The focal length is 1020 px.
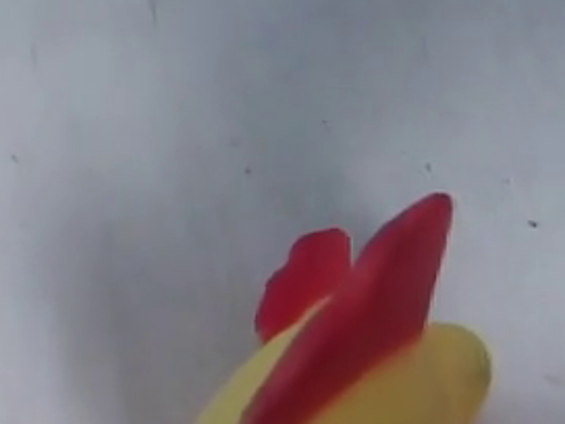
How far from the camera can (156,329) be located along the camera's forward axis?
0.905 ft

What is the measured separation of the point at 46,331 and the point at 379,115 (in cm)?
11.1

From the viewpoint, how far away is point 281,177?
27.6 centimetres

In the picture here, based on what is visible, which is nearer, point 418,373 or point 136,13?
point 418,373

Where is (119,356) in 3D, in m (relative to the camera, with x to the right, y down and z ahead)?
(-0.045, 0.040, 0.277)

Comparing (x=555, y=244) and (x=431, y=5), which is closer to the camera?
(x=555, y=244)

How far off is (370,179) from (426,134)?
0.060 feet

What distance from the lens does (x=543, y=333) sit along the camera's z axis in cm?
23.9

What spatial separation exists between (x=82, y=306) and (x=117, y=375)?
0.078 feet

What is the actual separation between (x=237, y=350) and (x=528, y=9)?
115 mm

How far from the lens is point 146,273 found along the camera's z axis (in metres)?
0.282

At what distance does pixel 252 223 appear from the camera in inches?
10.85

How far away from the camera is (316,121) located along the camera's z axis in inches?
10.92

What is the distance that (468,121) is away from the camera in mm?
261

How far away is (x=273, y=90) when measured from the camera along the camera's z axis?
0.937 ft

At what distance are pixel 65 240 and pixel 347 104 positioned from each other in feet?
0.298

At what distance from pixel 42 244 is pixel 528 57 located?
145 mm

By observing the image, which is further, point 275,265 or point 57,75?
point 57,75

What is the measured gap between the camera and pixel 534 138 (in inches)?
10.00

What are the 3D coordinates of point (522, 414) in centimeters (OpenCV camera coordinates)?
(5.4, 4.6, 23.5)

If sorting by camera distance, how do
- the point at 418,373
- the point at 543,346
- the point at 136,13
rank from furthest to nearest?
1. the point at 136,13
2. the point at 543,346
3. the point at 418,373

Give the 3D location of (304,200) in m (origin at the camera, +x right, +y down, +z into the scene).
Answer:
(0.006, -0.003, 0.272)

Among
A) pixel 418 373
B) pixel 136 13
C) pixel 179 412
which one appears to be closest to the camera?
pixel 418 373
